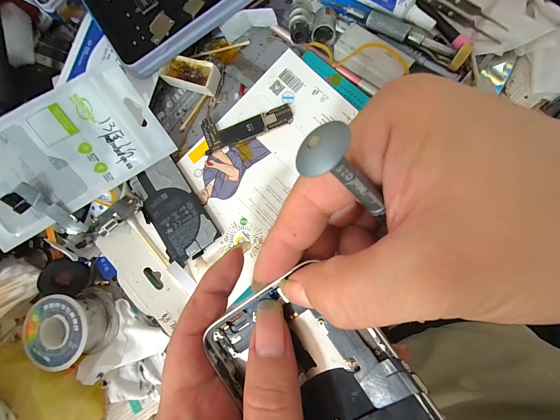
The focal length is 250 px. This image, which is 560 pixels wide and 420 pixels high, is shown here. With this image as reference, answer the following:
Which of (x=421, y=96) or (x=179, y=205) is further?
(x=179, y=205)

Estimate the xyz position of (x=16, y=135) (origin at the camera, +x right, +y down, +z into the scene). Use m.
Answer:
(-0.196, -0.056, 0.185)

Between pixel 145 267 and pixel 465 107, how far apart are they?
0.734 feet

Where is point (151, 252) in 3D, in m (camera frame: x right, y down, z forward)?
(-0.108, 0.035, 0.208)

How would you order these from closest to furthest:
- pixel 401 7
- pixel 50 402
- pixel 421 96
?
pixel 421 96 → pixel 50 402 → pixel 401 7

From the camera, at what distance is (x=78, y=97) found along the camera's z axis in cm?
19.2

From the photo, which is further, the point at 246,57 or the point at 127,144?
the point at 246,57

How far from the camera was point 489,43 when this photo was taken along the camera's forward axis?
200mm

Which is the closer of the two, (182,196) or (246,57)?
(182,196)

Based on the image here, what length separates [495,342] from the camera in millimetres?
245

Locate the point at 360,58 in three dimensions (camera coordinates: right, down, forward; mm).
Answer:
(65, -123, 202)

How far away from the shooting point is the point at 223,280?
0.411 feet

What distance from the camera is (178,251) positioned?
7.92 inches

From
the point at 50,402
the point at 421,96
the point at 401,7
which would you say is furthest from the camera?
the point at 401,7

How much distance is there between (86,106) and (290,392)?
238 millimetres

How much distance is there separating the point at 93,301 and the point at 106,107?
157mm

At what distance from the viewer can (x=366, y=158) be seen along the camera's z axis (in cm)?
7.9

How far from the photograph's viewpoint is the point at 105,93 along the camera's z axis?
19.4 centimetres

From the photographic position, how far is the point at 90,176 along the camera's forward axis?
19.8 centimetres

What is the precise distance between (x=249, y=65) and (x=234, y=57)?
1.9cm

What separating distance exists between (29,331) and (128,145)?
15.8cm

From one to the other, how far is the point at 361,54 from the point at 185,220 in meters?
0.198

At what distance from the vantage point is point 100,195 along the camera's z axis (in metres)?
0.203
